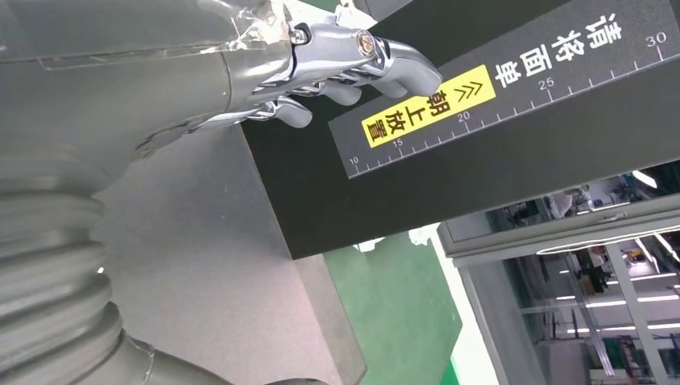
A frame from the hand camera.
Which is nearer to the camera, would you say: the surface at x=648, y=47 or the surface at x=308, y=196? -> the surface at x=648, y=47
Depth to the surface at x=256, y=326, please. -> about 10.0 inches
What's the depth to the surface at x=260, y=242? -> about 11.2 inches
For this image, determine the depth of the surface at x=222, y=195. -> about 10.6 inches
